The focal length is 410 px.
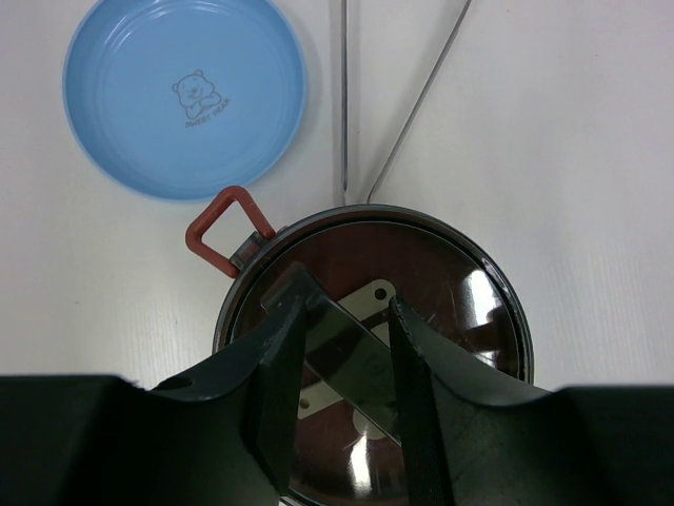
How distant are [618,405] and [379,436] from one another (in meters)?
0.162

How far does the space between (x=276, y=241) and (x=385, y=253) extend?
4.9cm

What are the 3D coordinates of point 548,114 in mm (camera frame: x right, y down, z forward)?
(187, -126, 370)

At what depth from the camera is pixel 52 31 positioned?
361 mm

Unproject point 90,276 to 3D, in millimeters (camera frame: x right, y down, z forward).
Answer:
(-218, 20, 352)

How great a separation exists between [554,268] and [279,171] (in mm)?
258

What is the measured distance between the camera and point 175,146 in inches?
13.99

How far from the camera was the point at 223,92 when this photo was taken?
359 mm

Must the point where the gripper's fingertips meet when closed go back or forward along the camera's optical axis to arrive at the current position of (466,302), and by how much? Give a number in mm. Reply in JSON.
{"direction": "forward", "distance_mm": 34}

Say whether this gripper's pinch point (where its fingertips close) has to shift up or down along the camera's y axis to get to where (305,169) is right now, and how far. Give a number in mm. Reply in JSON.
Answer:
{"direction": "up", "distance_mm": 93}

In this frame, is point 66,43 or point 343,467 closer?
point 343,467

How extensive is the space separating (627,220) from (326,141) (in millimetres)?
280

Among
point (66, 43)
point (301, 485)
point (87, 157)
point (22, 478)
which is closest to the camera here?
point (22, 478)

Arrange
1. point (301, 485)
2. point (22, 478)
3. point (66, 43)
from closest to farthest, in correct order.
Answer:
point (22, 478) < point (301, 485) < point (66, 43)

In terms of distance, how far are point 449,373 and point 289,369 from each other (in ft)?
0.142

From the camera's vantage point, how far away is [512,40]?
372mm

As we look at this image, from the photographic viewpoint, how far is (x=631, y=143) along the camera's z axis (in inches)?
14.62

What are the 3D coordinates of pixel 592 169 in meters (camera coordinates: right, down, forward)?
(0.226, -0.077, 0.369)

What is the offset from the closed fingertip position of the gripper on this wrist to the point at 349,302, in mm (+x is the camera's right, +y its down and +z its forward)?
(2, 3, 36)

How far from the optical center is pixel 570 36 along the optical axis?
374 millimetres

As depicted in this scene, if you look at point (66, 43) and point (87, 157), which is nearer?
point (87, 157)

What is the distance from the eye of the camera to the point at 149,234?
35.6 cm

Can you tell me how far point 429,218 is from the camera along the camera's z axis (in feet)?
0.591

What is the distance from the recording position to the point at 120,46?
35.4cm

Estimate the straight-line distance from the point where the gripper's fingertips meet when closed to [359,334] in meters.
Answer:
0.019

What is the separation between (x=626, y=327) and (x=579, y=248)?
3.22 inches

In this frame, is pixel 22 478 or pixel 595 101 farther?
pixel 595 101
